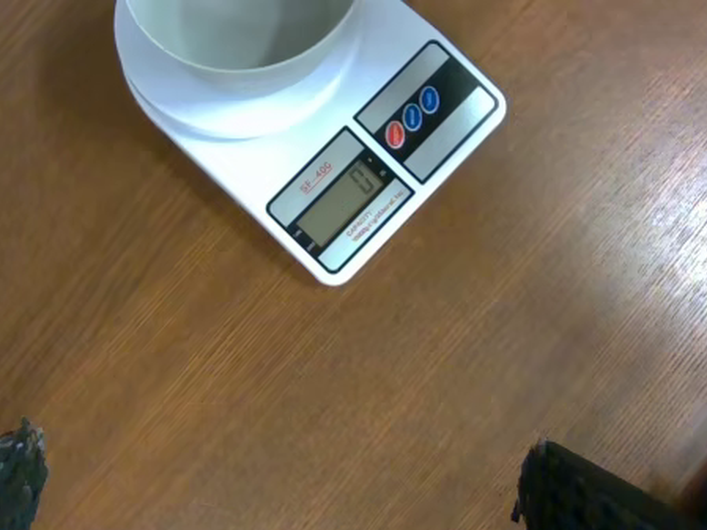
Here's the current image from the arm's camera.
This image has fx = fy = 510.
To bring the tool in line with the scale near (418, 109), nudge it right.
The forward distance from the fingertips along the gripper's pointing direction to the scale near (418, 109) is 23.9 centimeters.
